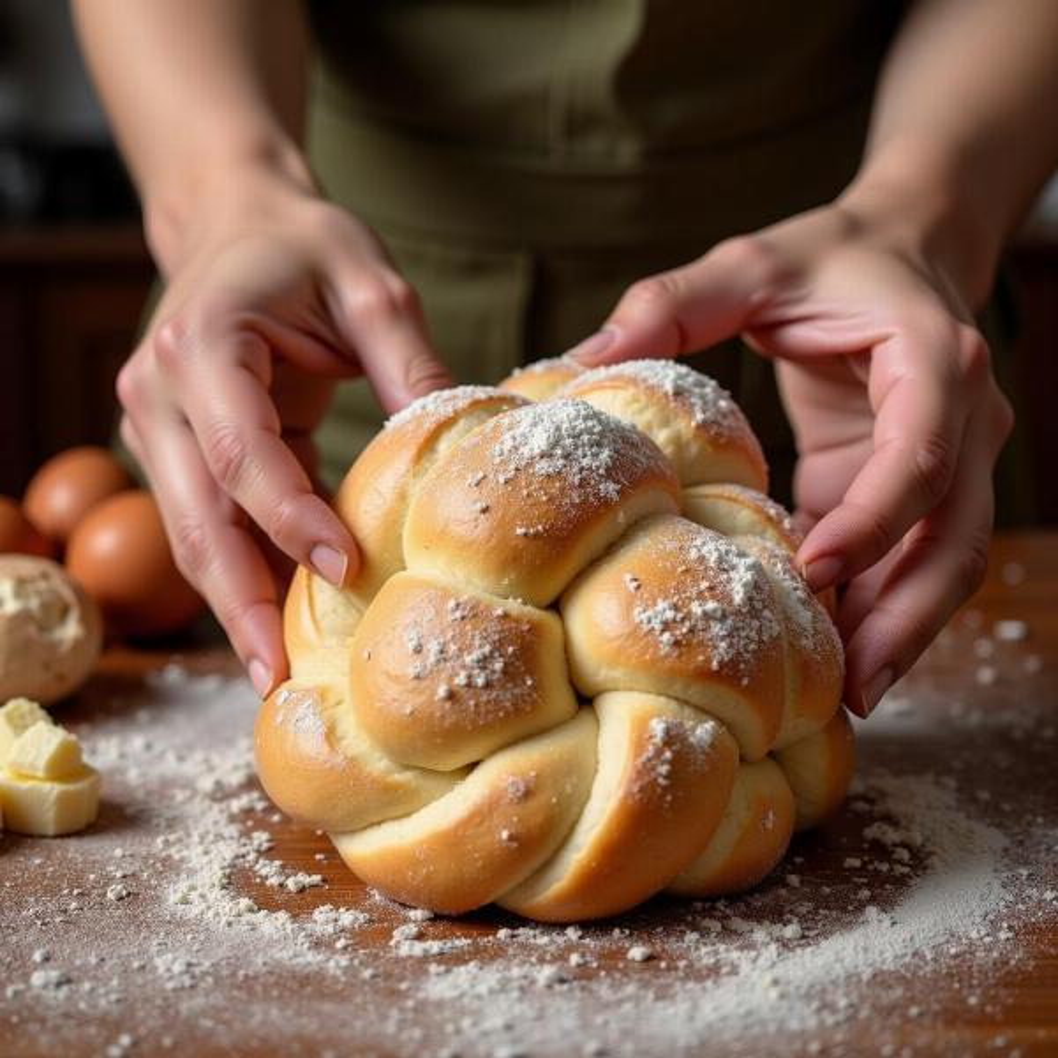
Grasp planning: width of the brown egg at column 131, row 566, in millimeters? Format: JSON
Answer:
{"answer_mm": 36}
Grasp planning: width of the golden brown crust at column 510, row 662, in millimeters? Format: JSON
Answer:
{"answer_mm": 167}
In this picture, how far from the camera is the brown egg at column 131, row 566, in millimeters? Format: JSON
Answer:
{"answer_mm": 936}
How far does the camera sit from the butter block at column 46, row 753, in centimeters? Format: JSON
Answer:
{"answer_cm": 76.6}
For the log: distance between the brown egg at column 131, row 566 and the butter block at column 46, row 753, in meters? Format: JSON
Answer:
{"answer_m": 0.180}
